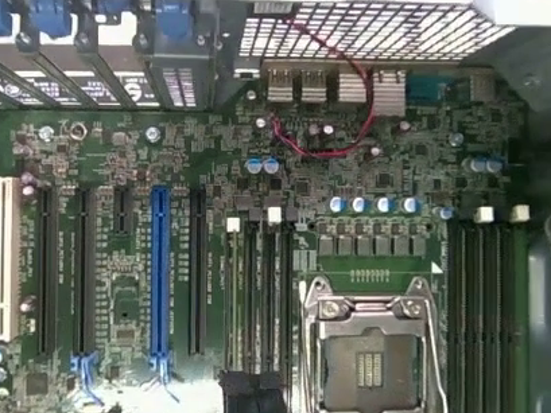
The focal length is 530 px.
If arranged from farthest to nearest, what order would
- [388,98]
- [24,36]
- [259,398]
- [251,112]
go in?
[251,112]
[388,98]
[24,36]
[259,398]

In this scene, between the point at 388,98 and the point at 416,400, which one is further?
the point at 416,400

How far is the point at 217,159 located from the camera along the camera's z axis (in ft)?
0.967

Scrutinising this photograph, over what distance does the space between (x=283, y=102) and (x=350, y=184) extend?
0.060 meters

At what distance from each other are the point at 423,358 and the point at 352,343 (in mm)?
40

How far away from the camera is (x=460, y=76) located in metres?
0.291

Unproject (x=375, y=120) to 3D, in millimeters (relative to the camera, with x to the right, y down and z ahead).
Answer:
(56, -49, 305)

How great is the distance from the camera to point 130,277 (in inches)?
11.35

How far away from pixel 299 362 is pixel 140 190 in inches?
5.12

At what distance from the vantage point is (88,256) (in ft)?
0.925

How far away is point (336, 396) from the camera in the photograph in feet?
0.983

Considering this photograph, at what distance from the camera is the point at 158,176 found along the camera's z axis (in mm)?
291

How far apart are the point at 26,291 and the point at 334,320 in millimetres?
170

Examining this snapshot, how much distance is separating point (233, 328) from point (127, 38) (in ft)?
0.567

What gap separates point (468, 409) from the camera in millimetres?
310

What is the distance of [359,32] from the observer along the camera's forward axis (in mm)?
225

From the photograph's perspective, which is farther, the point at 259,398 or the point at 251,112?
the point at 251,112

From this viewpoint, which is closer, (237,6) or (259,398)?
(259,398)

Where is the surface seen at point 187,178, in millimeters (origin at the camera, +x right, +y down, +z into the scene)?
(-49, -16, 293)

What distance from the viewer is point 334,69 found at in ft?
0.901

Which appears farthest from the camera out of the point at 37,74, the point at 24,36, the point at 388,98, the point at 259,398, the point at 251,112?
the point at 251,112

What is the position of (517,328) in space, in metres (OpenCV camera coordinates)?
(0.137, 0.069, 0.315)

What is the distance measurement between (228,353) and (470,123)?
0.190 meters
